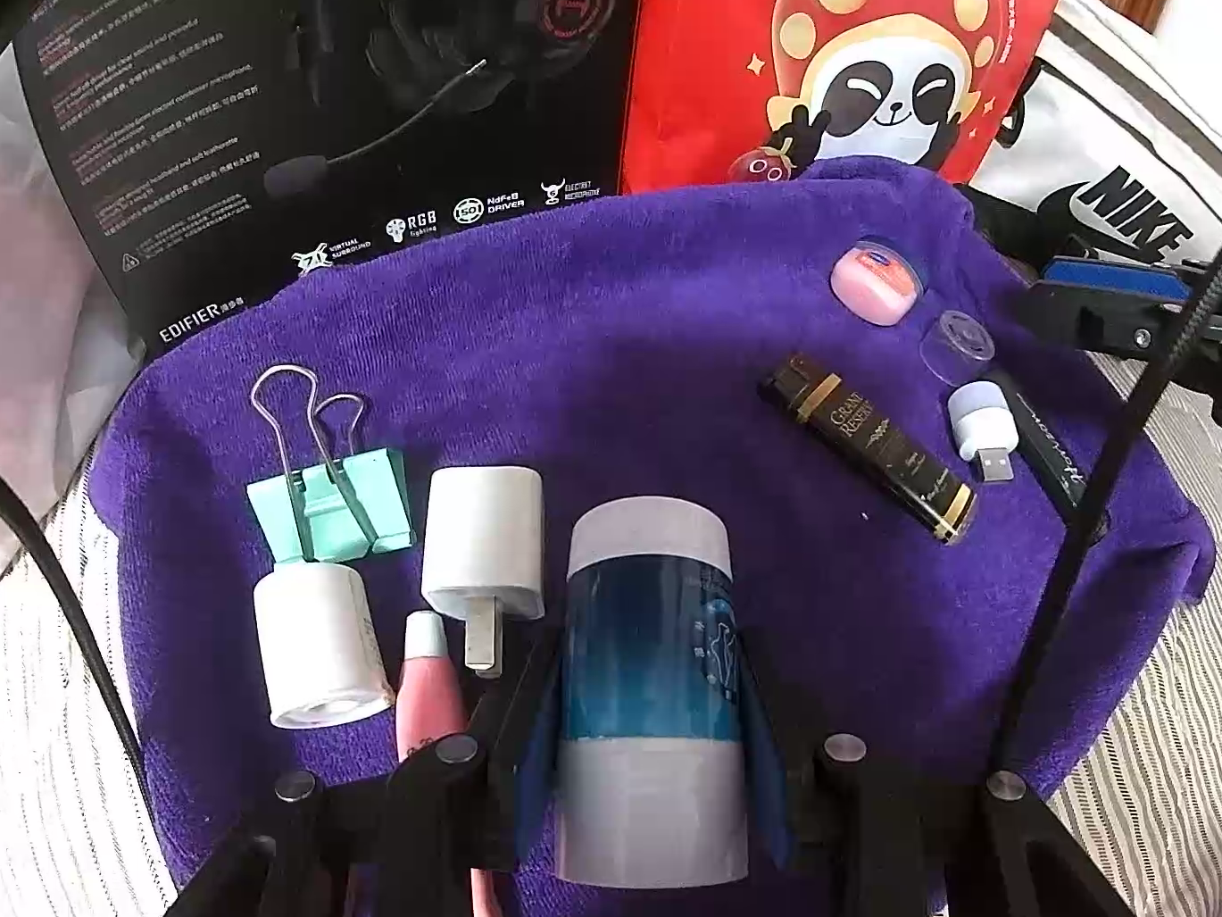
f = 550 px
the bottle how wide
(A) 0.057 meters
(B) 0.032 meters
(B) 0.032 meters
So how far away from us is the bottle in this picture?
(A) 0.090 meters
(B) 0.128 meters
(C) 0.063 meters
(A) 0.090 meters
